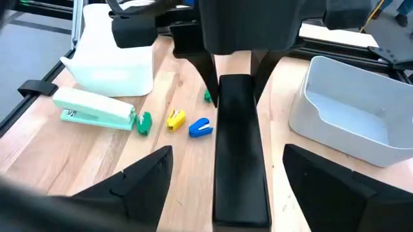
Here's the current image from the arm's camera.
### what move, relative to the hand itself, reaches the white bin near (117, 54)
15.8 cm to the left; 3.3 cm up; 25.8 cm forward

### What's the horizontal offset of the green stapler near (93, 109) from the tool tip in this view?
18.2 cm to the left

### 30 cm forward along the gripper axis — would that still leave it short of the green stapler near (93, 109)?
no

